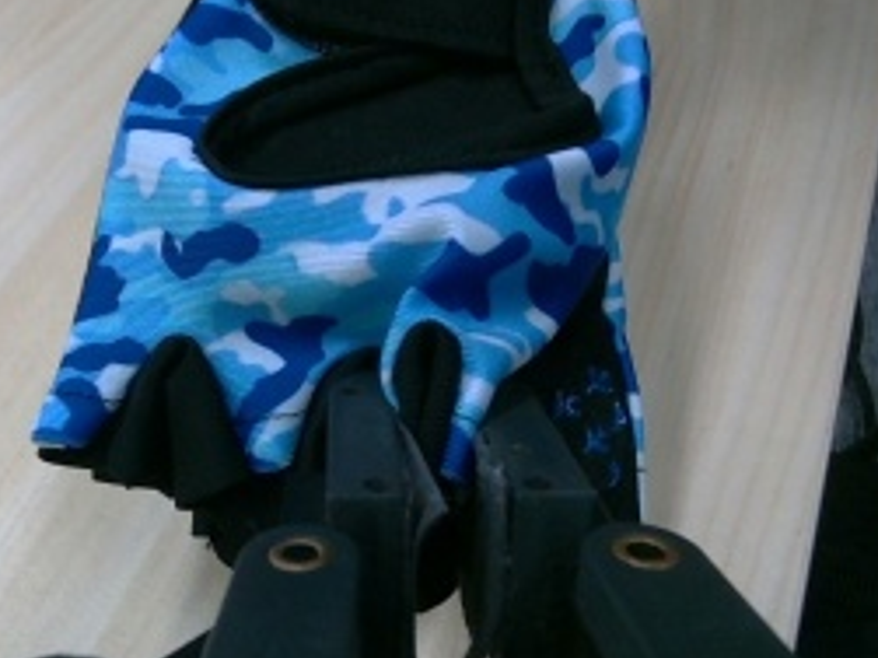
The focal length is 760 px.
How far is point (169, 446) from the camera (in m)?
0.095
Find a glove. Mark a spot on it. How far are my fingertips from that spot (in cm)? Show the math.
Where the fingertips would meet: pixel (428, 428), depth ~ 11.4 cm
Glove: pixel (383, 131), depth ~ 9.7 cm
Ahead = object depth - fingertip depth = 9.7 - 11.4 = -1.7 cm
Right of the fingertips ~ -0.7 cm
Down from the fingertips ~ -3.9 cm
Total distance = sqrt(ahead**2 + right**2 + down**2) = sqrt((-1.7)**2 + (-0.7)**2 + (-3.9)**2) = 4.3 cm
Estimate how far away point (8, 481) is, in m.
0.166
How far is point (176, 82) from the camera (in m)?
0.105
